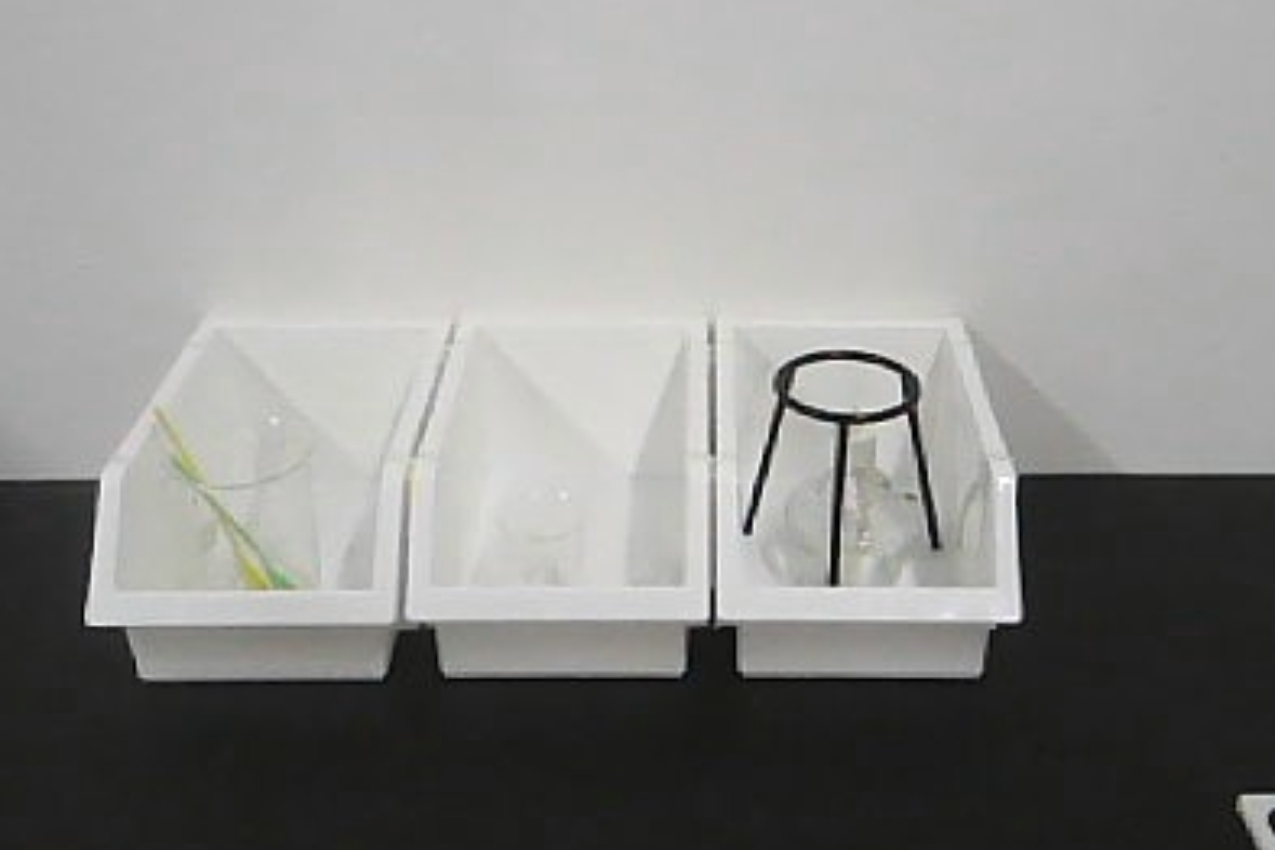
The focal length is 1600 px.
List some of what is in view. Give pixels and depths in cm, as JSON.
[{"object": "black wire tripod stand", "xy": [906, 400], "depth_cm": 98.7}, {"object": "small clear glass beaker", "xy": [546, 510], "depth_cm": 98.2}, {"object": "clear glass flask", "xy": [884, 543], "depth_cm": 92.0}, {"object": "clear beaker with yellow stick", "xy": [248, 449], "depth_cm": 99.3}]
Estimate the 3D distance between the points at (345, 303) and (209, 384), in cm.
9.4
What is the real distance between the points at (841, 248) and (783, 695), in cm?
28.2
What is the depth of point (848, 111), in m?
0.936
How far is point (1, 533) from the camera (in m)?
0.988
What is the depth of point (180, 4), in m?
0.913
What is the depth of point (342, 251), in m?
0.967
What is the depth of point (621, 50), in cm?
92.2
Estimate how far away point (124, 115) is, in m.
0.940
